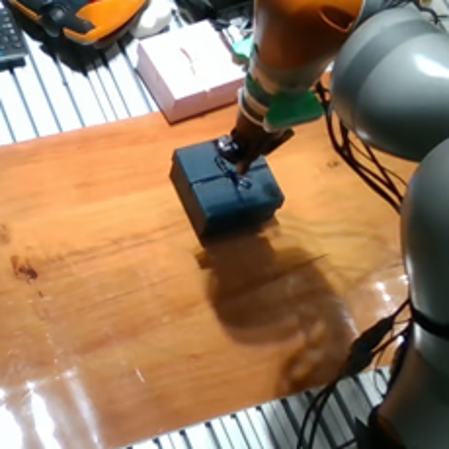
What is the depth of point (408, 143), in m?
0.899
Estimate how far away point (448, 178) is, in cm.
76.3
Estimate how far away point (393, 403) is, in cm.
95.2
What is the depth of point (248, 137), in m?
1.312
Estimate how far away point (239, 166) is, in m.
1.397
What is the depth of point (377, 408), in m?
0.979
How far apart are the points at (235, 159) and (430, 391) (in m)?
0.563
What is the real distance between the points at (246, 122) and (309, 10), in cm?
27.3
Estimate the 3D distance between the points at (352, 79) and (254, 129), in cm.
35.2
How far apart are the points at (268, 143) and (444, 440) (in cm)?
58.1
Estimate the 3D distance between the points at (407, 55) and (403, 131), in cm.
7.5
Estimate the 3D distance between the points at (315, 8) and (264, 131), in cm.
27.3
